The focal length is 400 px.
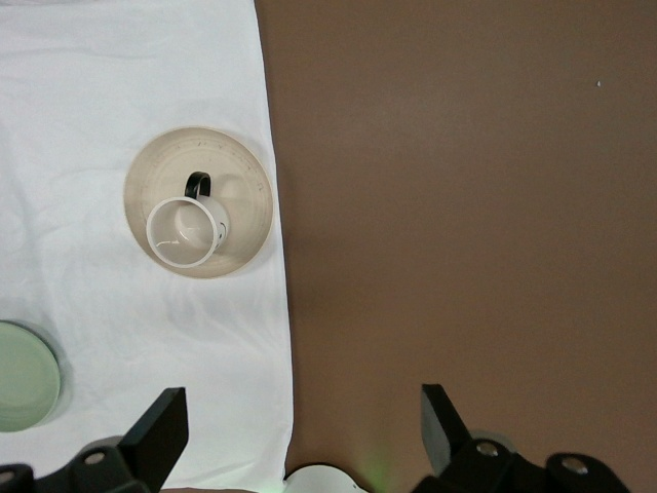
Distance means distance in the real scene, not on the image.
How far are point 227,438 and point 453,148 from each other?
1.981ft

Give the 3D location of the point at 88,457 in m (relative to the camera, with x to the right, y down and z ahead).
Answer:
(-0.063, 0.055, 0.103)

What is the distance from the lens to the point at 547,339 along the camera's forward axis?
2.093 ft

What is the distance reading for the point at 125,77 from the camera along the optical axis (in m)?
0.573

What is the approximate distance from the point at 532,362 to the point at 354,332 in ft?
0.970

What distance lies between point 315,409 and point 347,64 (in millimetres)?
551

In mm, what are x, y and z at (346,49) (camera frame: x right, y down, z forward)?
(22, -283, 563)

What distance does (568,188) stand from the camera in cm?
59.1

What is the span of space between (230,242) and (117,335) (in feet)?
0.829

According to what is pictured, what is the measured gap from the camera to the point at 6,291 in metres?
0.644

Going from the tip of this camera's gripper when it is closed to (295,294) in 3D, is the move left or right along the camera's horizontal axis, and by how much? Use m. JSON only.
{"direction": "left", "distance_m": 0.046}

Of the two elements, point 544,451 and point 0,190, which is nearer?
point 0,190

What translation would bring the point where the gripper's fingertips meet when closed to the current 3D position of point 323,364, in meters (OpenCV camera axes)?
(-0.001, 0.132, 0.495)

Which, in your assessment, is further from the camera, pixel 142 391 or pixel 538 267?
pixel 142 391

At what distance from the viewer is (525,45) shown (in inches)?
21.83

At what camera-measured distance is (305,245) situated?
0.621 m

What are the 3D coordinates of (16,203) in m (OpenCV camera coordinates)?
(-0.492, -0.069, 0.616)

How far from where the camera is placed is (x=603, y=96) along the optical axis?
1.851 ft

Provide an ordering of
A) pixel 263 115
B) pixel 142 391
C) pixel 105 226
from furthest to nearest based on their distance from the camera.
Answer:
pixel 142 391
pixel 105 226
pixel 263 115

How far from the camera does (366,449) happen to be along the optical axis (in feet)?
2.259

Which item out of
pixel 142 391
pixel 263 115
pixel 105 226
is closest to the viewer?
pixel 263 115

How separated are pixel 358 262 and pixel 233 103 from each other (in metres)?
0.301

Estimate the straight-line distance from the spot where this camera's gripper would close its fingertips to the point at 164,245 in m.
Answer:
0.454

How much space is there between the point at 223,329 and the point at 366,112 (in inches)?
15.98

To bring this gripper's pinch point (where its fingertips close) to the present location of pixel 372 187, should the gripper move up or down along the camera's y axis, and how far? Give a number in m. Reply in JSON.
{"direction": "up", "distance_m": 0.151}

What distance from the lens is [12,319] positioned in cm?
65.3
